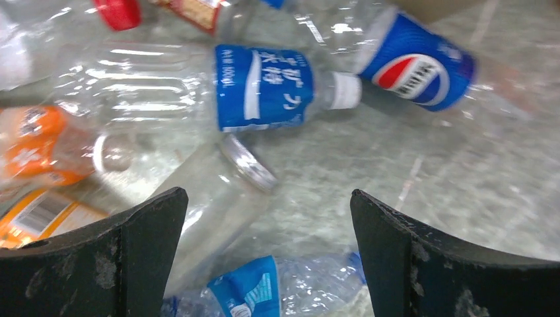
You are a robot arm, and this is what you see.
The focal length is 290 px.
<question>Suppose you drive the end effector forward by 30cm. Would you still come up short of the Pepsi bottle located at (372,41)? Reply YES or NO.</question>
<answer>NO</answer>
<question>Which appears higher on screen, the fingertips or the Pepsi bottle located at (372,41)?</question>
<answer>the Pepsi bottle located at (372,41)</answer>
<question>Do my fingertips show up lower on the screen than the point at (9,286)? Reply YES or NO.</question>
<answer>NO</answer>
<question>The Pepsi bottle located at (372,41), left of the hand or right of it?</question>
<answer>right</answer>
